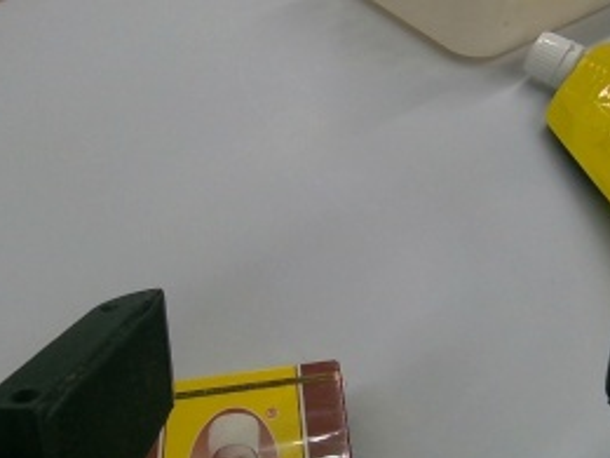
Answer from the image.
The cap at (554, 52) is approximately 0.8 in in width.
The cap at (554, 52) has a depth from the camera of 8.9 in.
